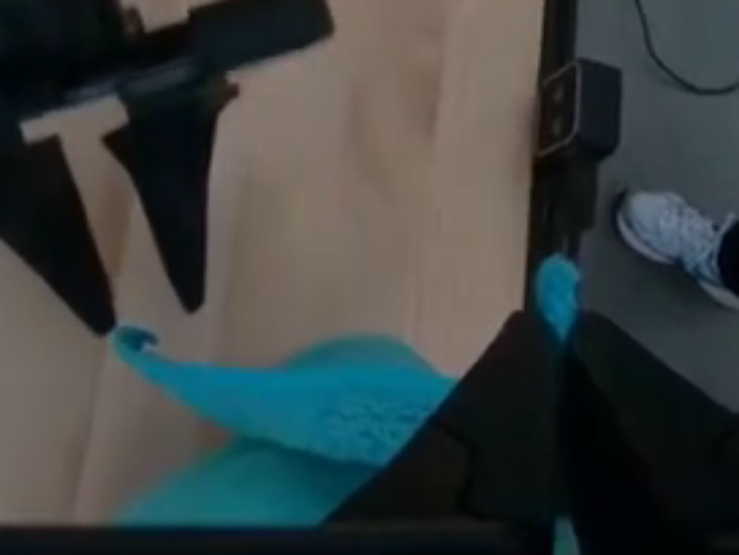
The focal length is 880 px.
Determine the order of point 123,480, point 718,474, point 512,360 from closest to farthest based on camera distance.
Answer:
point 718,474
point 512,360
point 123,480

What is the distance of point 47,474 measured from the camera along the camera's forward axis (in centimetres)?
38.7

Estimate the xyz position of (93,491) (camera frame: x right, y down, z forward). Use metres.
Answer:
(-0.113, 0.088, 0.390)

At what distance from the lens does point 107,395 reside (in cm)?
39.7

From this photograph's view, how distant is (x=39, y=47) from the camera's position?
9.85 inches

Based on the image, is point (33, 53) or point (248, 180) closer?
point (33, 53)

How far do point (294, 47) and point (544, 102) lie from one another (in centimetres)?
23.7

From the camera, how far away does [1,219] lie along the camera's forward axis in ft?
0.958

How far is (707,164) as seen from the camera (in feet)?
4.532

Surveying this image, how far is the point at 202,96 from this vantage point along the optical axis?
0.911 ft

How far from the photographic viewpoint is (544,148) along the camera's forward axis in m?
0.453

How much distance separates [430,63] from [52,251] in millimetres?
234

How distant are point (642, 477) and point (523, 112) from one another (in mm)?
423

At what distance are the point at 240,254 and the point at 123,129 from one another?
149 mm

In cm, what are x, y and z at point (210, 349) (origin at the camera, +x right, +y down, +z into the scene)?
(-6.9, 3.2, 41.0)

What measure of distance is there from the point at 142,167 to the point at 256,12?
0.065 metres

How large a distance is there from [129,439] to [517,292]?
0.196m

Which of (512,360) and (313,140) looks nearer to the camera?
(512,360)

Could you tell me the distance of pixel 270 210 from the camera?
0.426m

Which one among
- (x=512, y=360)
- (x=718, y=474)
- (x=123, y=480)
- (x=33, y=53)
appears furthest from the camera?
(x=123, y=480)

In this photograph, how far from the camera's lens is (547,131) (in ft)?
1.484

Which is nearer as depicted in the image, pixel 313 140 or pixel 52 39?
pixel 52 39

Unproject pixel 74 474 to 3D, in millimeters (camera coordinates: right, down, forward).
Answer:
(-120, 81, 389)
